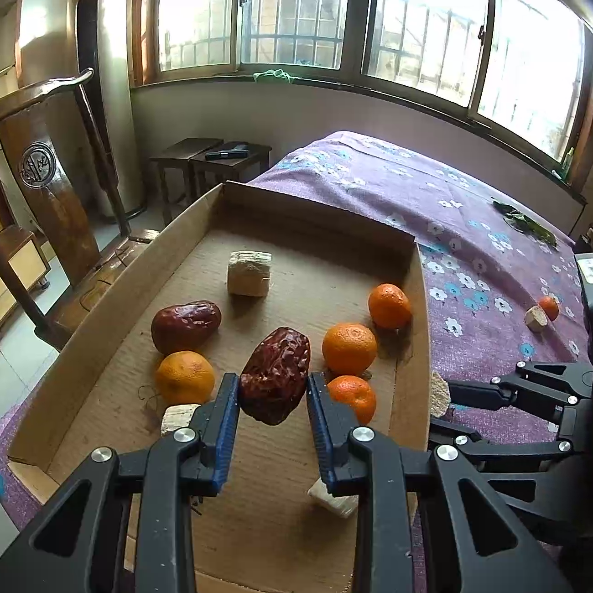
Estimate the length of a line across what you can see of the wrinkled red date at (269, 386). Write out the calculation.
Physical span: about 4.3 cm
Edges: (254, 418), (298, 331)
Span in the image = sqrt((298 - 254)^2 + (418 - 331)^2) = 97 px
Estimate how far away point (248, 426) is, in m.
0.15
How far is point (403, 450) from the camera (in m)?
0.07
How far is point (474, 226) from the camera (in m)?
0.35
